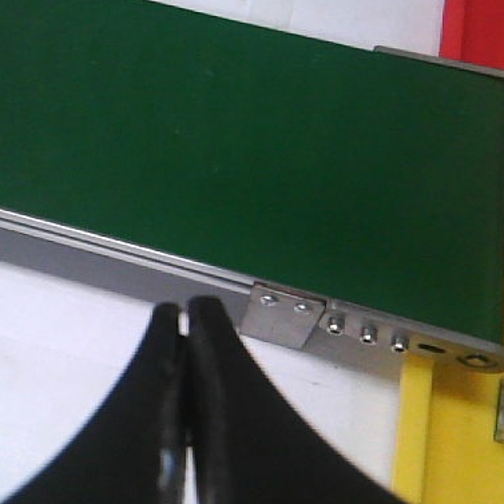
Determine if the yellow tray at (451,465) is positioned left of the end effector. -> no
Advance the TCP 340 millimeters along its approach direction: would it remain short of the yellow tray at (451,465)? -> no
